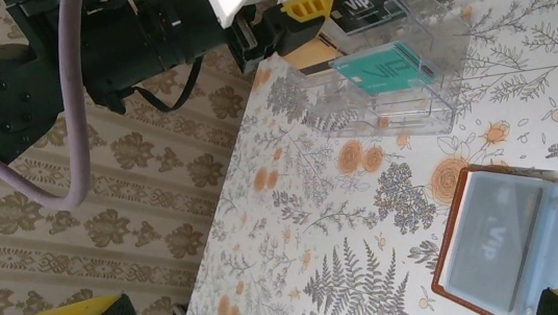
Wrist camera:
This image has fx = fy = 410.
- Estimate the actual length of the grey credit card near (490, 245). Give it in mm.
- About 94 millimetres, I think.
